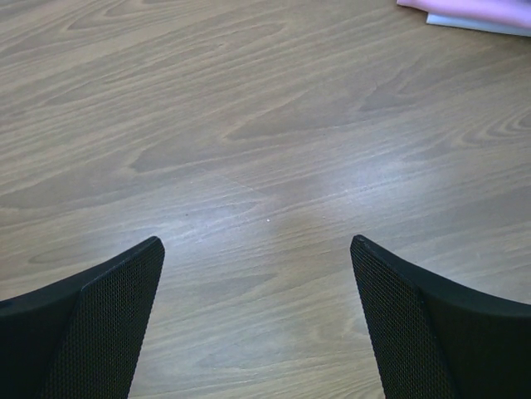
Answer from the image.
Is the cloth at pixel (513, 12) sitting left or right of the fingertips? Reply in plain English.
Horizontally, the cloth at pixel (513, 12) is offset from the gripper to the right.
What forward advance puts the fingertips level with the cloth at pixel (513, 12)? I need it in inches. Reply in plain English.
Looking down the gripper's axis, the fingertips are behind the cloth at pixel (513, 12) by 8.2 inches.
